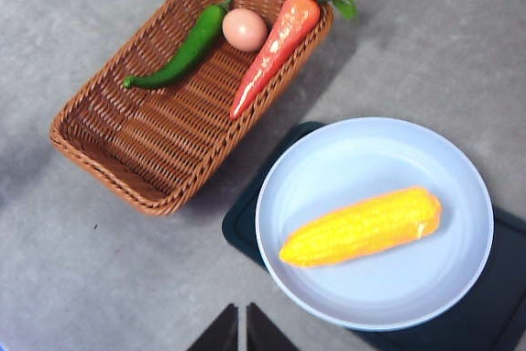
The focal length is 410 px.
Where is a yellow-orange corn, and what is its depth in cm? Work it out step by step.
Pixel: (361, 227)
Edge pixels: (279, 253), (441, 205)
Span in pixels = sqrt((441 - 279)**2 + (253 - 205)**2) = 169 px
Real span ~ 13.8 cm
Distance from the camera = focal length * real span / span in pixels = 410 * 13.8 / 169 = 33.5 cm
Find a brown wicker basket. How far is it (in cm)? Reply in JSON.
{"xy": [137, 135], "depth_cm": 48.0}
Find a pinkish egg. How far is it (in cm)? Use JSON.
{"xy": [245, 29], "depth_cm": 46.1}
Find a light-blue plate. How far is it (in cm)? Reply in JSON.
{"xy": [343, 158], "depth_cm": 41.3}
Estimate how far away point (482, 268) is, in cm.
32.7
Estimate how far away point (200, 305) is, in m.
0.395
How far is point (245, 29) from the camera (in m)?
0.461
